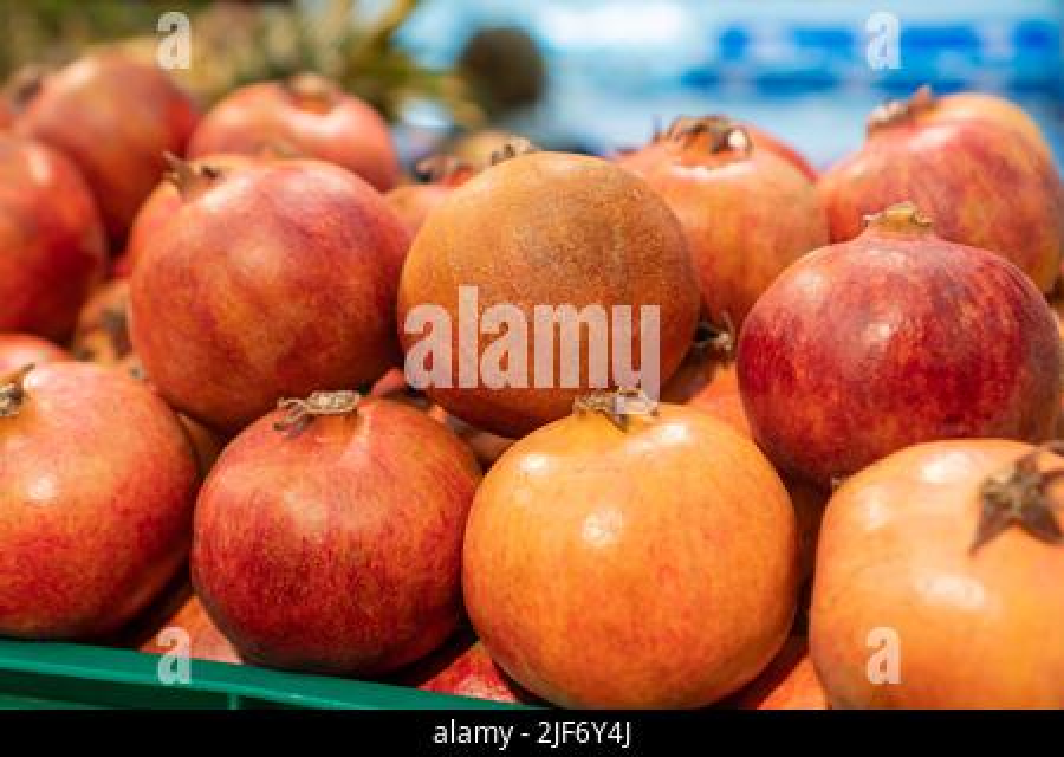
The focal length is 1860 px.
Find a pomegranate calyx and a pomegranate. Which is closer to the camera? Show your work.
Pomegranate calyx: pixel (315, 408), depth: about 54.2 cm
Pomegranate: pixel (632, 559), depth: about 48.5 cm
Compare the depths: 48.5 < 54.2
Closer to the camera: pomegranate
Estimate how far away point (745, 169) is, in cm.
61.7
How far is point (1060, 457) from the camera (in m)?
0.487
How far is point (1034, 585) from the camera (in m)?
0.451
